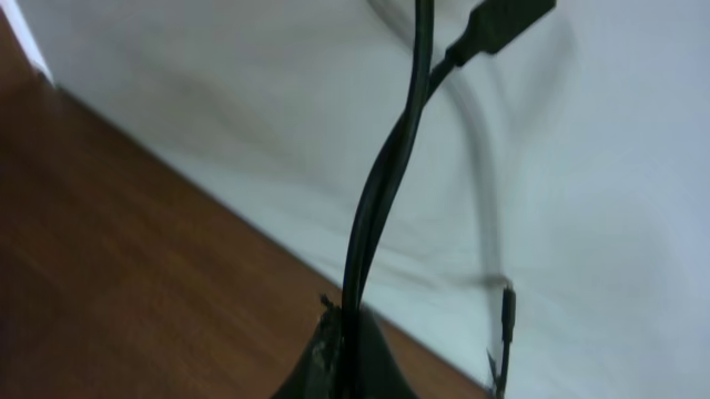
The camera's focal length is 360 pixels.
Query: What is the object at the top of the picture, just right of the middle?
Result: It is a dark, flat-sided connector on the end of a cable.
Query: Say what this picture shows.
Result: Dark cables with connector ends hang in front of a white surface and a brown one.
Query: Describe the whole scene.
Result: Black cables run up the middle of the view, with a dark connector near the top and a thinner dark tip at the lower right. Behind them, a pale white surface with soft shadows fills the upper right, and a brown surface fills the lower left. The lighting is dim and the background is blurry.
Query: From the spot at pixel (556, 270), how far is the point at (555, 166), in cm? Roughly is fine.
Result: 8
